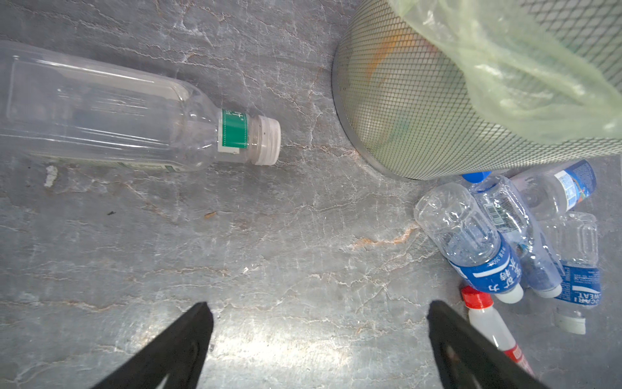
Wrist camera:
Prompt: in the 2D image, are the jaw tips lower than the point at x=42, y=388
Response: no

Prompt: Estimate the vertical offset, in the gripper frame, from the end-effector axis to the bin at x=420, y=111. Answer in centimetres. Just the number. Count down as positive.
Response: -6.3

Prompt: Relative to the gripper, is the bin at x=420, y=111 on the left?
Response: no

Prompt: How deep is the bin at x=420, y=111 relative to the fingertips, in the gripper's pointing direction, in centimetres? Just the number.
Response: 11.6

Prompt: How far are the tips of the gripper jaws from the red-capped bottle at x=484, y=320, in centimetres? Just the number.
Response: 29.1

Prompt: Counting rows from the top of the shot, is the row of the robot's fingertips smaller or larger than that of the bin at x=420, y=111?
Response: larger

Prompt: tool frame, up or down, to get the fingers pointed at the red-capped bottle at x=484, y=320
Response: down

